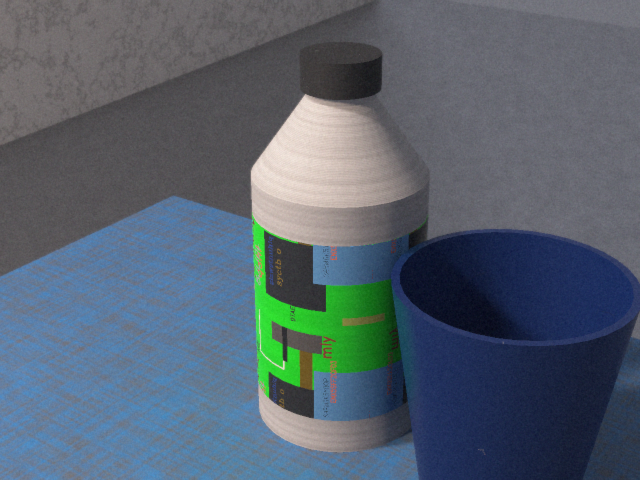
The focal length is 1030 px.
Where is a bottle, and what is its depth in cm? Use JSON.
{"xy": [334, 256], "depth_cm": 36.7}
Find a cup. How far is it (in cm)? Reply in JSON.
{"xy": [508, 383], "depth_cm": 32.4}
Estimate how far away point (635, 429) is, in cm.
41.7
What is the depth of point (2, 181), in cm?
305.7
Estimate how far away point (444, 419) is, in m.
0.34
